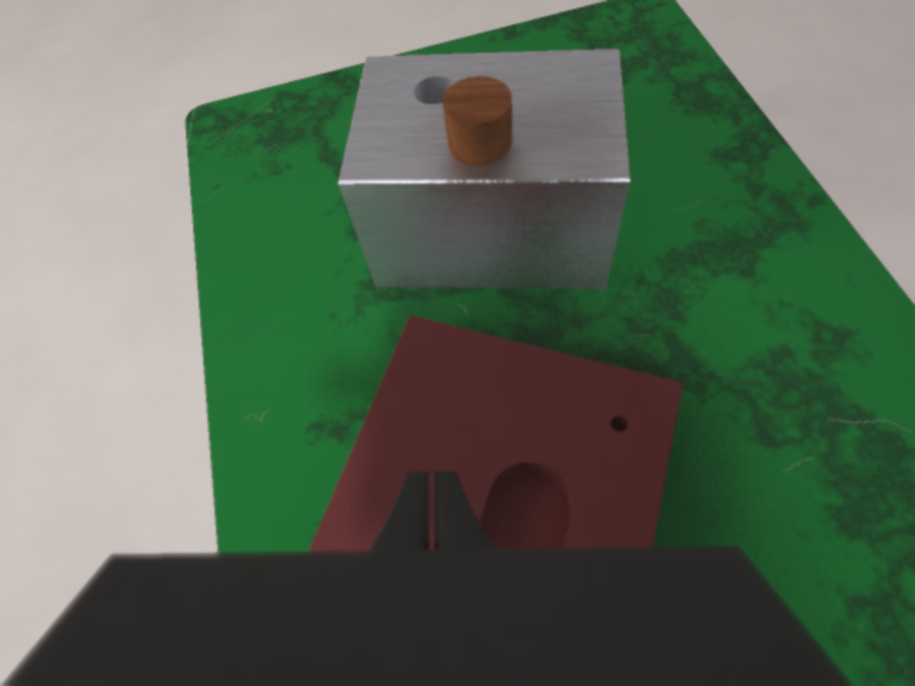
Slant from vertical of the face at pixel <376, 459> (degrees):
90
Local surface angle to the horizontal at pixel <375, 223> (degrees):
90
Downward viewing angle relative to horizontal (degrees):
61
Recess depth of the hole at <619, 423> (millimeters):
5
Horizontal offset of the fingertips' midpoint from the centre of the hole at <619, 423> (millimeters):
61
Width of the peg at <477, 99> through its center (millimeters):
21
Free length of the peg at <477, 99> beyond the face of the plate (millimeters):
16
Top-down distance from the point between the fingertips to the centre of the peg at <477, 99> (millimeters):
111
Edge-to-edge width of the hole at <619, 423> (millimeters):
5
